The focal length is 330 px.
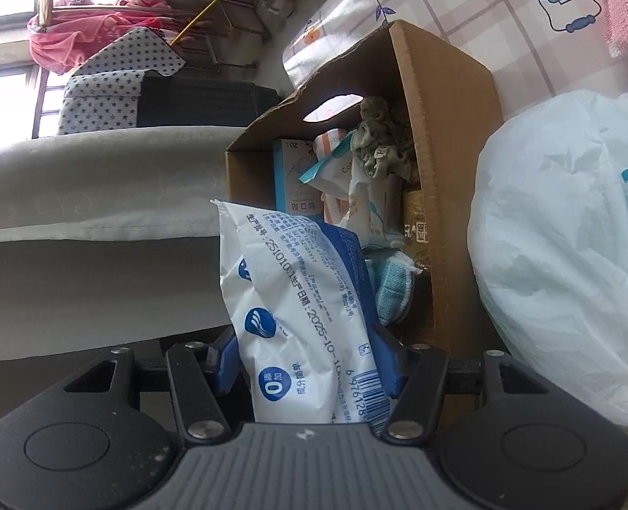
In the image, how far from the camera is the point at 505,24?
193mm

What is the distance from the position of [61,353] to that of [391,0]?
35.94 inches

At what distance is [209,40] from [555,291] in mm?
1768

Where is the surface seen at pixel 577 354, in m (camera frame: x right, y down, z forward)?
(0.101, 0.038, 0.097)

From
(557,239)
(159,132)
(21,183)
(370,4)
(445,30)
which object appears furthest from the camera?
(159,132)

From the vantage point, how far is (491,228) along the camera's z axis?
0.148 meters

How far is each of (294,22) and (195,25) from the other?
0.582 metres

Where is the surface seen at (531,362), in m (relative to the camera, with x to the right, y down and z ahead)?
(0.099, 0.049, 0.126)

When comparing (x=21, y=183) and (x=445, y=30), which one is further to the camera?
(x=21, y=183)

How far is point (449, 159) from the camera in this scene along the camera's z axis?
168 mm

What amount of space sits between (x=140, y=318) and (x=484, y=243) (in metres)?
0.784

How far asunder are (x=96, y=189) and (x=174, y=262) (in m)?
0.270

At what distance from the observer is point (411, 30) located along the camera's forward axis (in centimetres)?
16.1

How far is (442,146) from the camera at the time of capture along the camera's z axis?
167 mm

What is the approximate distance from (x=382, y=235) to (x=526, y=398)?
25.6 cm

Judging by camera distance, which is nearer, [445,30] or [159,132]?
[445,30]

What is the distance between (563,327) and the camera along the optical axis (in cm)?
10.6

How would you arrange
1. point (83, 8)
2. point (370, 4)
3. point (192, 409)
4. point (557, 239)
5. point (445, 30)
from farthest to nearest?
point (83, 8), point (370, 4), point (445, 30), point (557, 239), point (192, 409)

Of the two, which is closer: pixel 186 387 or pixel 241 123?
pixel 186 387

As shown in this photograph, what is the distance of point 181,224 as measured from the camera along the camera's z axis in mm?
701

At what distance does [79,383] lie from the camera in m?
0.065

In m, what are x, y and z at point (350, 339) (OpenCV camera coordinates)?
(0.013, 0.030, 0.116)

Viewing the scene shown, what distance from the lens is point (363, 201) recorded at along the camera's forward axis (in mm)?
305
